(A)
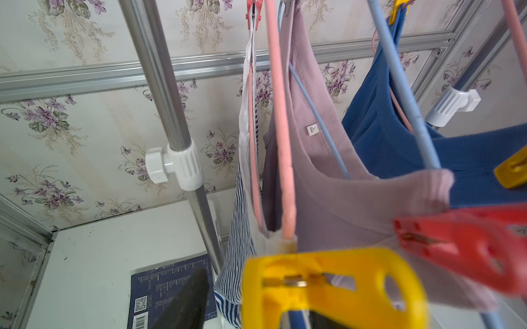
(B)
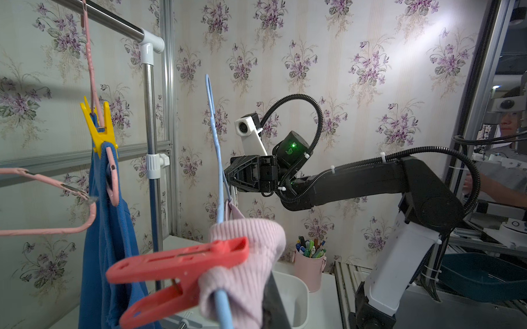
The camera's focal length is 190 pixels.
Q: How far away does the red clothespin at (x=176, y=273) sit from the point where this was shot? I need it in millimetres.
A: 73
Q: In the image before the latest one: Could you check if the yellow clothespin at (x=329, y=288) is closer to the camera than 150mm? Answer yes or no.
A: yes
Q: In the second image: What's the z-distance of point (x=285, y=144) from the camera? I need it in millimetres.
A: 414
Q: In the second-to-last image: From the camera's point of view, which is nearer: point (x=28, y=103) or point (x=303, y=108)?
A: point (x=303, y=108)
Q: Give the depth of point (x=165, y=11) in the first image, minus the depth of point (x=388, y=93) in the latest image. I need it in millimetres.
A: -312
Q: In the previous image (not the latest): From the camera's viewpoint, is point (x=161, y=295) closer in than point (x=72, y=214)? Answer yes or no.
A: yes
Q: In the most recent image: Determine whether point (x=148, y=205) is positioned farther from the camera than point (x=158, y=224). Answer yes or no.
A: yes
